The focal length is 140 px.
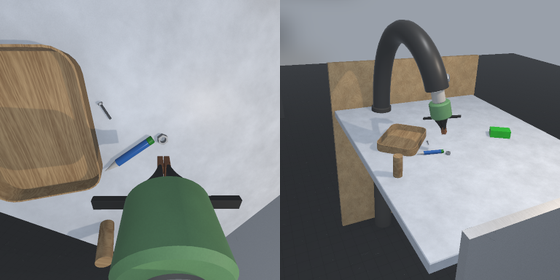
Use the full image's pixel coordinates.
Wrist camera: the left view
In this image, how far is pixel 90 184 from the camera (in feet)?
0.783

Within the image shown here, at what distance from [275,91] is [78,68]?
322 mm

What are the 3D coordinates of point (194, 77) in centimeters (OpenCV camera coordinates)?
(8.4, -9.5, 20.9)

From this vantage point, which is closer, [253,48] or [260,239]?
[253,48]

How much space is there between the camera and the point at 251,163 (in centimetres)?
29.4

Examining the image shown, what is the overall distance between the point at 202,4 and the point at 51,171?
1.039 feet

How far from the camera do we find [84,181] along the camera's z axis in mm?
249

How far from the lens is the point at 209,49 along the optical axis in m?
0.196

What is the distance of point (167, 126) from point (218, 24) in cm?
15.7

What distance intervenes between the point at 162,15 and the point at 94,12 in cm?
7.9

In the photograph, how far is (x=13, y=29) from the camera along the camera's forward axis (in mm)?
171

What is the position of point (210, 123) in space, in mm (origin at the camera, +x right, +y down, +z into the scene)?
(129, -29, 243)

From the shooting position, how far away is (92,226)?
0.993ft

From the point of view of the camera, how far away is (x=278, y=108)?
0.247 meters

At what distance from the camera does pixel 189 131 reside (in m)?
0.244
